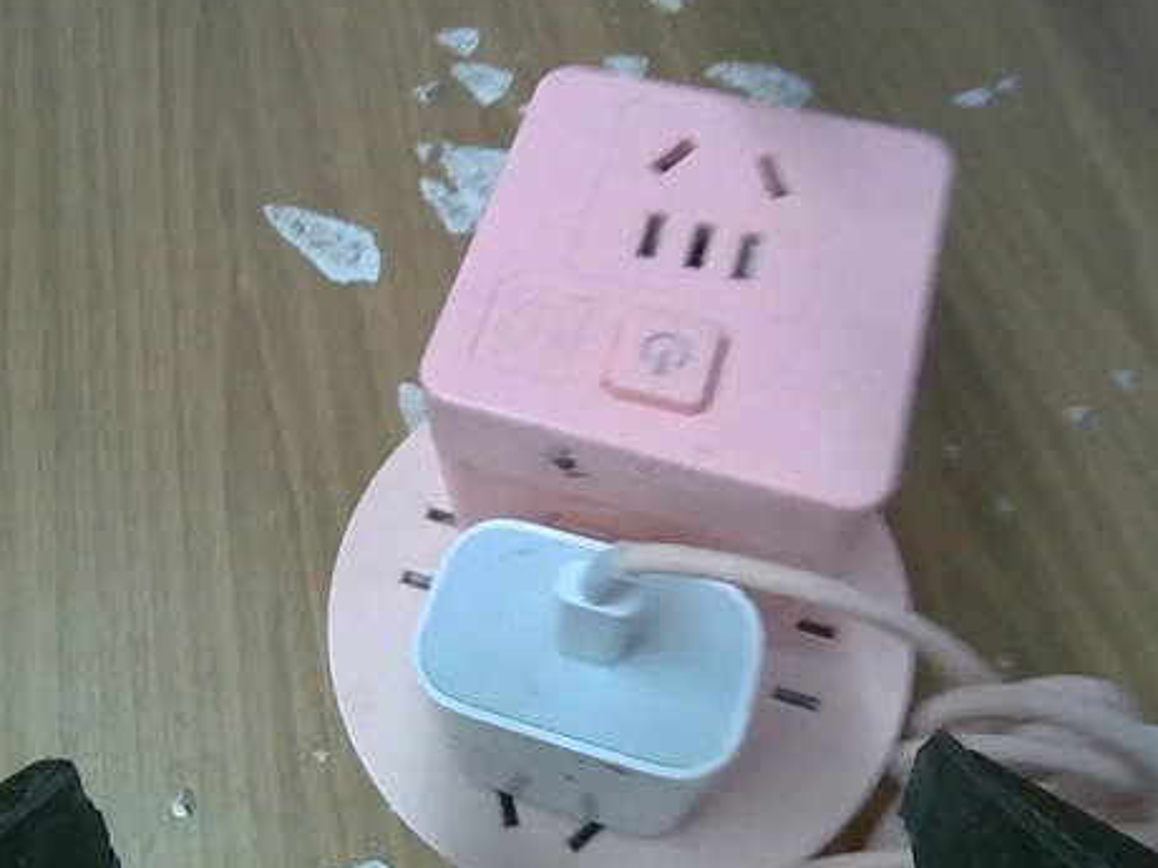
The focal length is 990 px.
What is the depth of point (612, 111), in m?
0.140
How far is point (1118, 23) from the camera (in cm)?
25.6
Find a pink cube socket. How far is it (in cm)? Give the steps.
Position in the image: (675, 350)
Edge pixels: (454, 284), (918, 366)
Apparent size = √((918 − 454)² + (366 − 284)²) = 471 px
Physical size ≈ 5.9 cm
Depth = focal length × physical size ÷ apparent size = 990 × 5.9 ÷ 471 = 12.4 cm
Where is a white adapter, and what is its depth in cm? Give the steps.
Position in the image: (612, 735)
Edge pixels: (418, 625), (746, 731)
Apparent size = √((746 − 418)² + (731 − 625)²) = 345 px
Physical size ≈ 4.2 cm
Depth = focal length × physical size ÷ apparent size = 990 × 4.2 ÷ 345 = 12.1 cm
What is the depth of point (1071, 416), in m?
0.211
